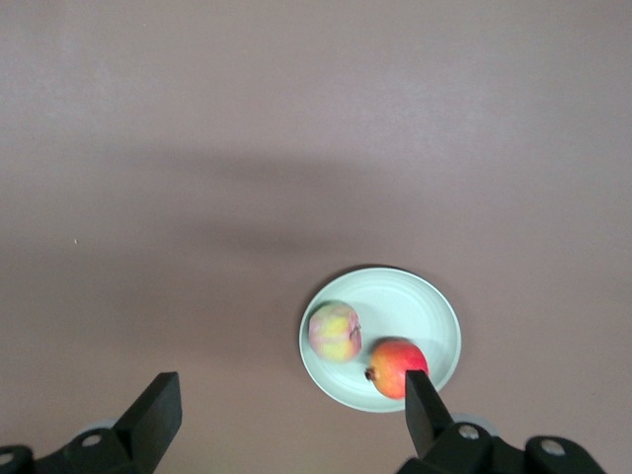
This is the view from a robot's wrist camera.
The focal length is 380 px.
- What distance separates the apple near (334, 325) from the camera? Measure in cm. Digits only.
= 49.3
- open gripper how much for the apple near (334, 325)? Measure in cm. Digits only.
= 6.7
